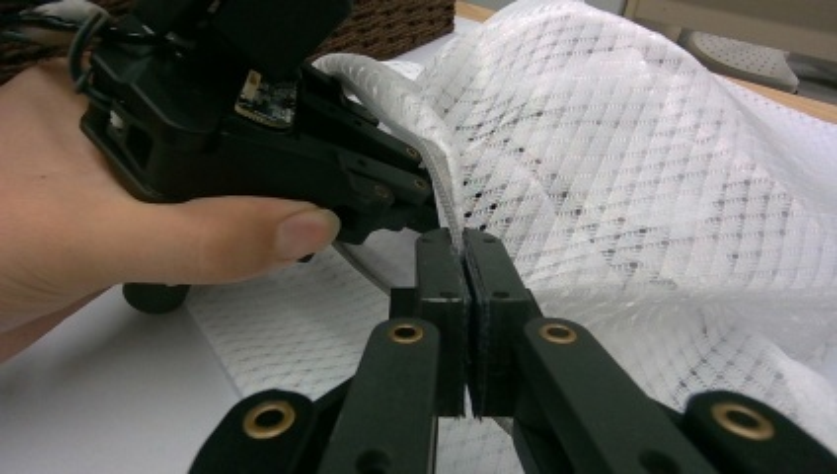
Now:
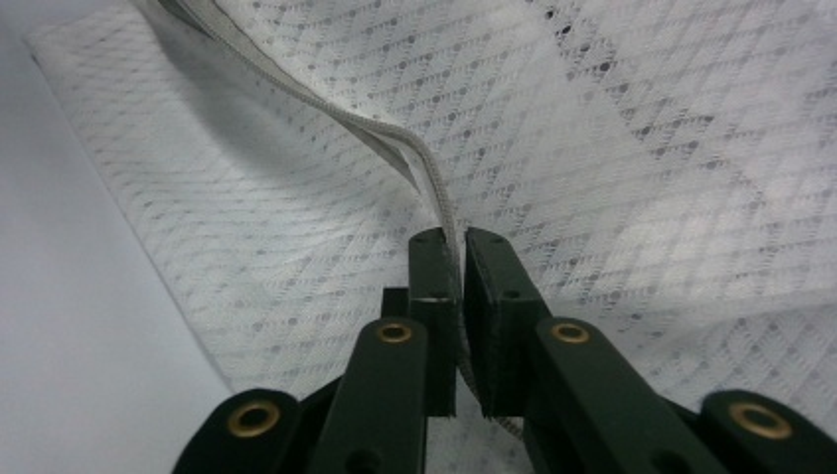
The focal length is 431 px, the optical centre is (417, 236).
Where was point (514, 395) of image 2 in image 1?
on the gripper
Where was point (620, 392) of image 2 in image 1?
on the gripper
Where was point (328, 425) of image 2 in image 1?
on the gripper
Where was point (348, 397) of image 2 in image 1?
on the gripper
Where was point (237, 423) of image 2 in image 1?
on the gripper
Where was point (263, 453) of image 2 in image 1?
on the gripper
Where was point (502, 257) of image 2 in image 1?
on the gripper
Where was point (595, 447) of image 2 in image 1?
on the gripper
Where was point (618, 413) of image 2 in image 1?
on the gripper
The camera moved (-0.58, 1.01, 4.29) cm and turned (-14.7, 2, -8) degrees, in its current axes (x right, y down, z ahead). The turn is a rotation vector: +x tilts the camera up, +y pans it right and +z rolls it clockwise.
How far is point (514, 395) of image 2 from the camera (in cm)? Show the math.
Same point in image 1: it moves with the camera, so can't triangulate
Depth by eye: about 7.5 cm
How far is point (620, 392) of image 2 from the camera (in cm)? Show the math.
Same point in image 1: it moves with the camera, so can't triangulate
Depth by eye: about 5.4 cm
